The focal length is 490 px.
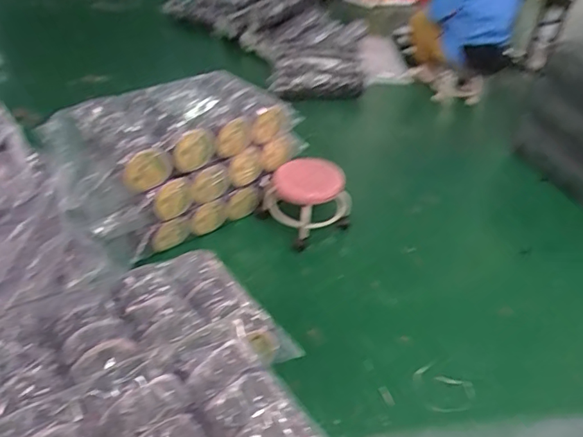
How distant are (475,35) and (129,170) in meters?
2.049

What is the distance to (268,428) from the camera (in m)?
0.865

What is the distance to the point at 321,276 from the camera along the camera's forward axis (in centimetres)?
181.6

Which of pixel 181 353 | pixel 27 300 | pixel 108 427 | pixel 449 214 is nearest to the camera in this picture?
pixel 108 427

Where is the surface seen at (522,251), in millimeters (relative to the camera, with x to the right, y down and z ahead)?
(924, 132, 1953)

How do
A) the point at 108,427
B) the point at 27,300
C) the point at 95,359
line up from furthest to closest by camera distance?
the point at 27,300
the point at 95,359
the point at 108,427

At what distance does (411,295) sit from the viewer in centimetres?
176.4

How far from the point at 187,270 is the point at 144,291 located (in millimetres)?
139

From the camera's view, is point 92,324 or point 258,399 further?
point 92,324

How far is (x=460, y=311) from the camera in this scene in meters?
1.713

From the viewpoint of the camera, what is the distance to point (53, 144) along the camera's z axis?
156.3cm

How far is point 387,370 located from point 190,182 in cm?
90.2

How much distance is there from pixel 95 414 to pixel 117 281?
0.476 m

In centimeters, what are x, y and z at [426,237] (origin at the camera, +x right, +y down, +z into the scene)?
(54.8, 7.7, 199.3)

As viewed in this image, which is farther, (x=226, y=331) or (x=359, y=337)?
(x=359, y=337)

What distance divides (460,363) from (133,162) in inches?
47.08

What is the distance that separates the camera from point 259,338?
123.6 cm

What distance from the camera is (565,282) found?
1.824 meters

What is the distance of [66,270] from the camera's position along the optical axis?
5.179 feet

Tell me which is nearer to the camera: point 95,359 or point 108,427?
point 108,427

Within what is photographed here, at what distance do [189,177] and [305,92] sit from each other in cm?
116.4

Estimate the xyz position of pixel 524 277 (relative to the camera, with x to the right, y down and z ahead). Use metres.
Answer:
(0.873, 0.223, 1.836)

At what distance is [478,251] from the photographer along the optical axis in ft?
6.365
